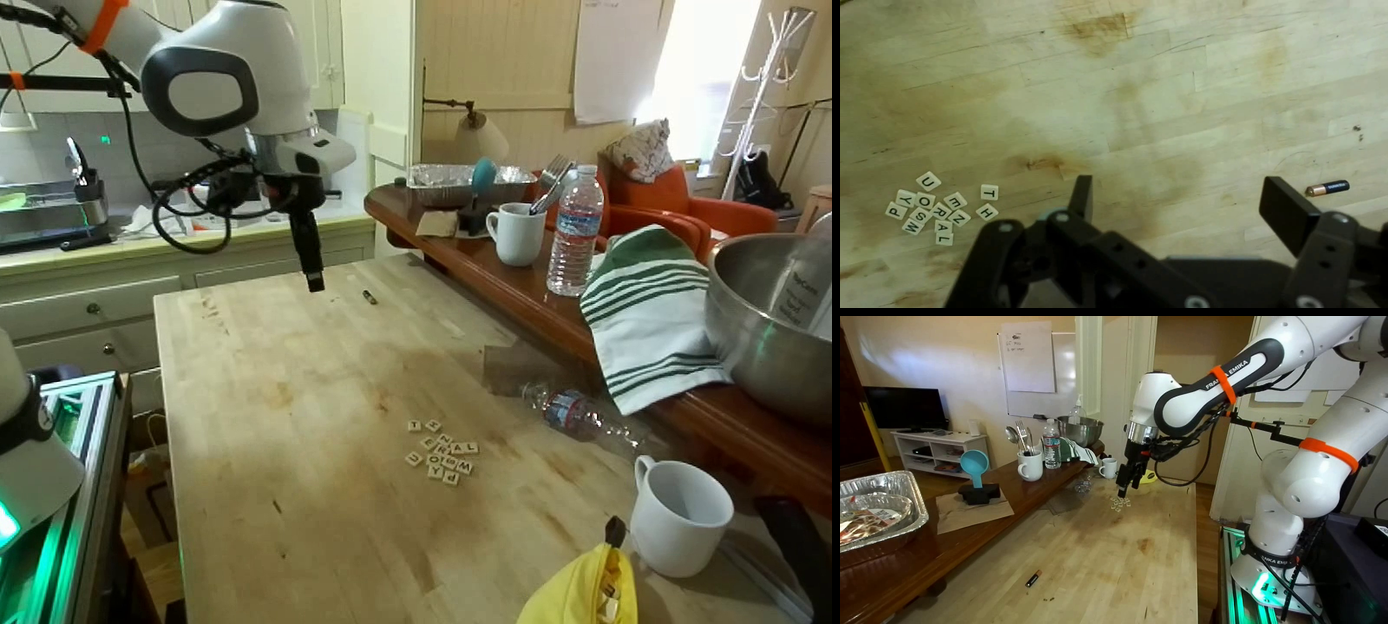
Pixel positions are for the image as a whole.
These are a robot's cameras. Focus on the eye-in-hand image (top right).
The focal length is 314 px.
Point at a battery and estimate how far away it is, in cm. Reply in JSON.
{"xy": [1328, 188], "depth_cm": 40.6}
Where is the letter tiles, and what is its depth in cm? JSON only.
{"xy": [925, 199], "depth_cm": 35.5}
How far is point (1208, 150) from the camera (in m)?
0.370
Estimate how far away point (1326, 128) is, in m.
0.373
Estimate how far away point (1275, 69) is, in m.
0.333
